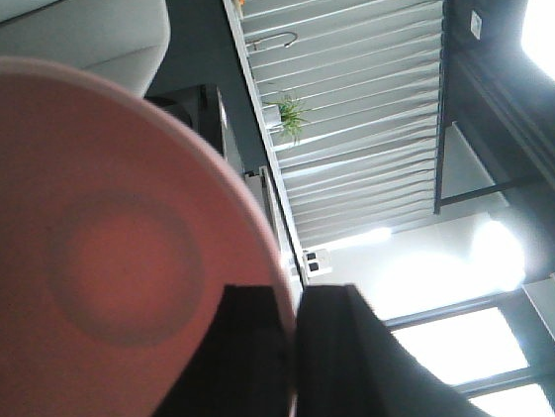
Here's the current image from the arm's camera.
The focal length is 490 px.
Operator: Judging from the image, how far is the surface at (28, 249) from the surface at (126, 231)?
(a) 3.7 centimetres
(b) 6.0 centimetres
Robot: a
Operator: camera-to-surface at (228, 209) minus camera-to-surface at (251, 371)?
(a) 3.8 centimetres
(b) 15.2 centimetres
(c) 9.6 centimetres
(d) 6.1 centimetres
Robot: d
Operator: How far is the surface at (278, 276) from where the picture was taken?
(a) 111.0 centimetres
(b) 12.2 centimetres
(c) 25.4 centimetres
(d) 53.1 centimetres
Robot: b
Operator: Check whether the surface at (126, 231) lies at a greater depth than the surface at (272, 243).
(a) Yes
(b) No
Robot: a
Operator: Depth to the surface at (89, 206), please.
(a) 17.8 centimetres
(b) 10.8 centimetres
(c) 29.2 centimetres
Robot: a
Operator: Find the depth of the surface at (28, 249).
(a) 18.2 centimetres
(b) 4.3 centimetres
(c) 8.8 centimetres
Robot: a
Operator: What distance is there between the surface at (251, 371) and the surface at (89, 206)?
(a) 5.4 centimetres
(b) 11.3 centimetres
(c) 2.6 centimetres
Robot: b
